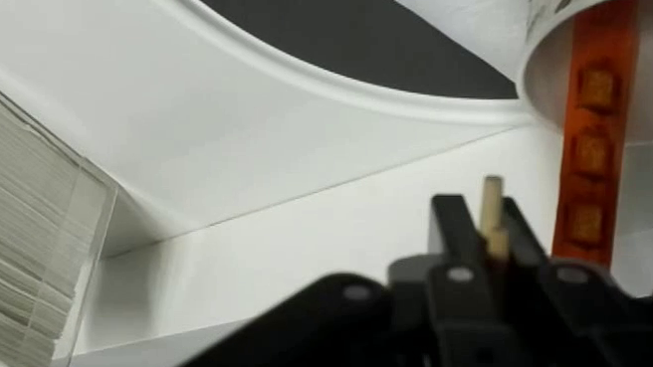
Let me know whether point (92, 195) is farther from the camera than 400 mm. yep
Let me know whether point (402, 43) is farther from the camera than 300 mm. yep
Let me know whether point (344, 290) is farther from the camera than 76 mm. yep
